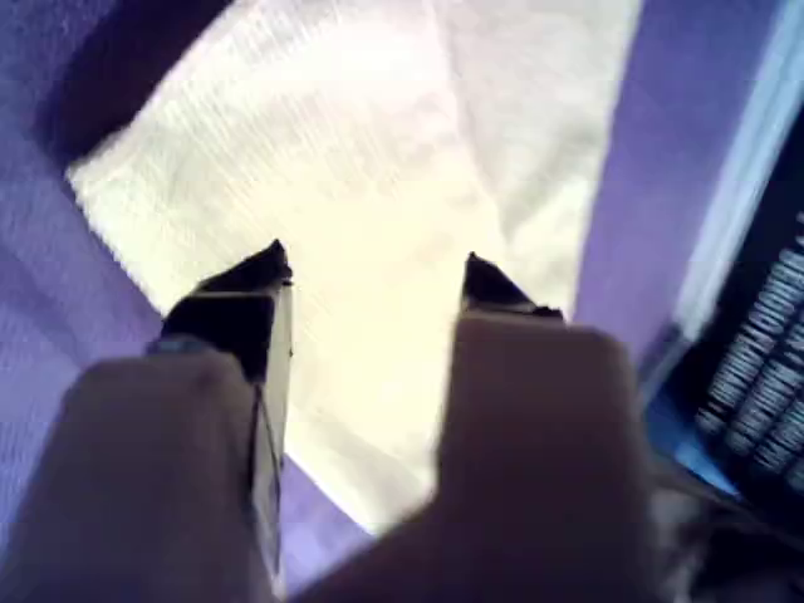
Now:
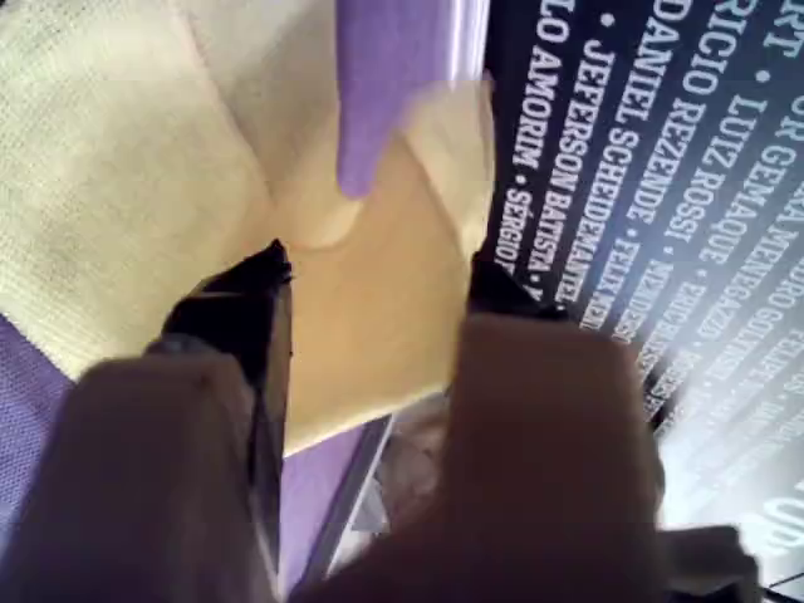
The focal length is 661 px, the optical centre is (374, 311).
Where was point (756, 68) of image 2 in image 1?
out of view
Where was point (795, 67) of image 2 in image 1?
out of view
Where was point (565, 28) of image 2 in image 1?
out of view
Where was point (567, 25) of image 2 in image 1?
out of view
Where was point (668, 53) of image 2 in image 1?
out of view
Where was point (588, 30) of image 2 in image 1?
out of view
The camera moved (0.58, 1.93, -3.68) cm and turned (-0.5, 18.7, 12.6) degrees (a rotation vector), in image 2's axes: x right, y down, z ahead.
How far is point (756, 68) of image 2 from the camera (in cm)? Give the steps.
In image 1: out of view, so can't triangulate
Estimated depth ≈ 53.0 cm
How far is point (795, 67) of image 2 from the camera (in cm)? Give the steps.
In image 1: out of view, so can't triangulate
Estimated depth ≈ 51.7 cm
